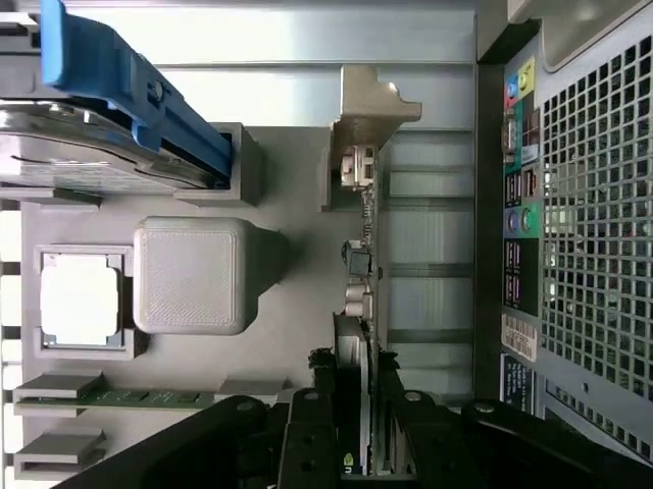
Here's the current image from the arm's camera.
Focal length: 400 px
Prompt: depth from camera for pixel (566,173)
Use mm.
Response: 161 mm or so.

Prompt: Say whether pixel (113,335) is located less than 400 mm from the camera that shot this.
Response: yes

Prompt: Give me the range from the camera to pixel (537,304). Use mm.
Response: 184 mm, roughly.

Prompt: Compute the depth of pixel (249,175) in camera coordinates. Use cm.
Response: I'd estimate 21 cm.

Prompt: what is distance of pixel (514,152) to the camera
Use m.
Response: Depth: 0.21 m.

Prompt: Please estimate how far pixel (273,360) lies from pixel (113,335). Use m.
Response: Estimated: 0.09 m.

